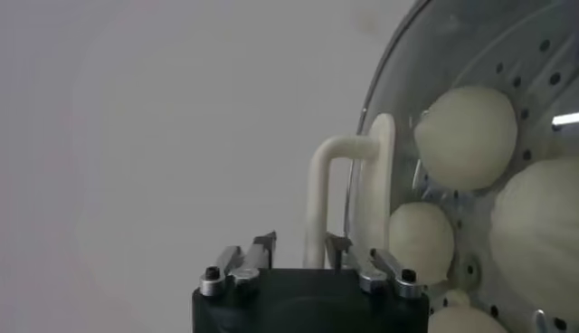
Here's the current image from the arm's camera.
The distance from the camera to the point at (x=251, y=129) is 0.534 m.
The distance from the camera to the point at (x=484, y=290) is 0.222 m.
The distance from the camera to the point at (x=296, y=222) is 0.534 m.
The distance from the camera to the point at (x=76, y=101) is 0.518 m.
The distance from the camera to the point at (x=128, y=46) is 0.529 m.
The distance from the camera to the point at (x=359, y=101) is 0.550 m.
